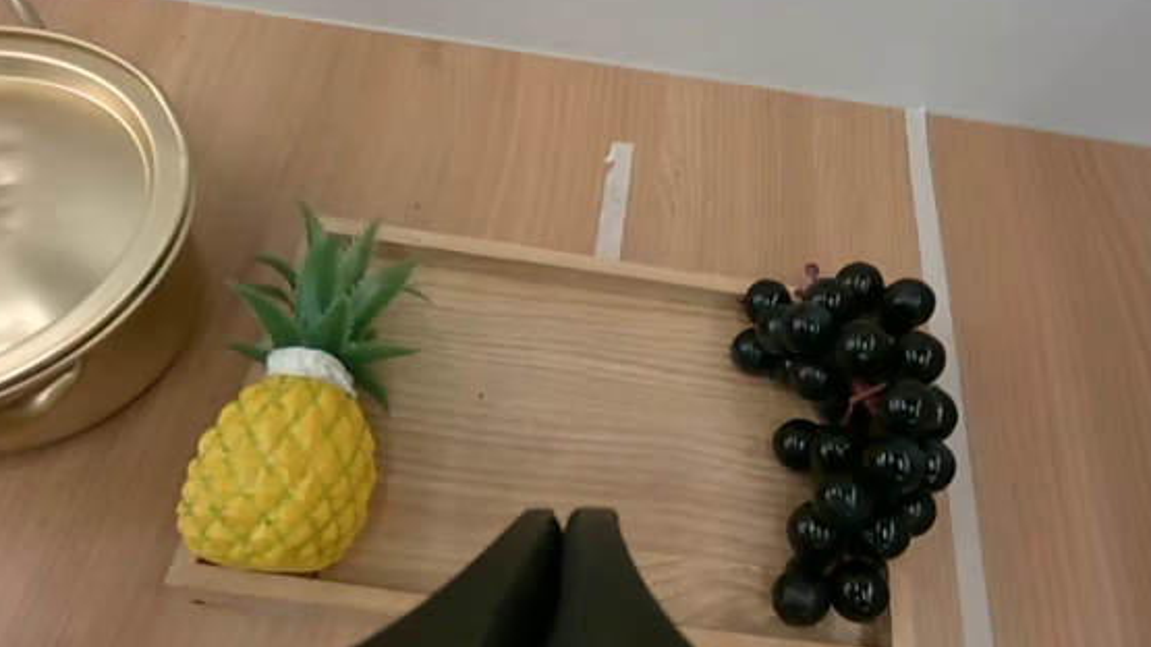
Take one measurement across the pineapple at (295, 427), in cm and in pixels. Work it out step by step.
Actual size ≈ 11.6 cm
Opposite edges: (259, 568), (344, 243)
Apparent size = sqrt((344 - 259)^2 + (568 - 243)^2) = 336 px
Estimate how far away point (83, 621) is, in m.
0.284
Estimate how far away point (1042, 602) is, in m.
0.326
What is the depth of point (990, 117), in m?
0.464
